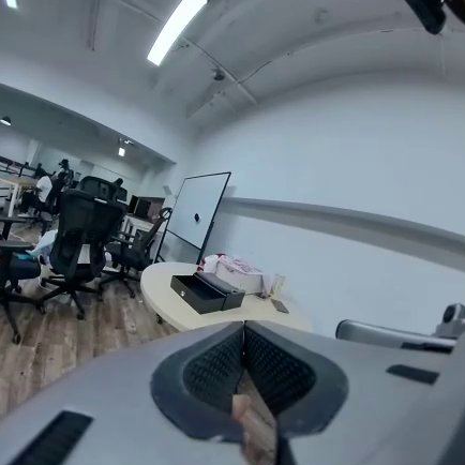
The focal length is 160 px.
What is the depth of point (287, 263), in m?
1.264
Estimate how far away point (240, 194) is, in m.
1.663
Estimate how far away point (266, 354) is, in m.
0.082
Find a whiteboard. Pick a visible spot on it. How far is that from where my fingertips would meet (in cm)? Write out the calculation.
Where the fingertips would meet: pixel (251, 312), depth ≈ 11.0 cm
Whiteboard: pixel (199, 196), depth ≈ 195.4 cm
Ahead = object depth - fingertip depth = 195.4 - 11.0 = 184.4 cm
Right of the fingertips ≈ -51.3 cm
Down from the fingertips ≈ -57.4 cm
Total distance = √(ahead² + right² + down²) = √(184.4² + (-51.3)² + (-57.4)²) = 199.8 cm
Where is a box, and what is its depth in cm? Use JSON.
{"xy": [201, 290], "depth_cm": 74.2}
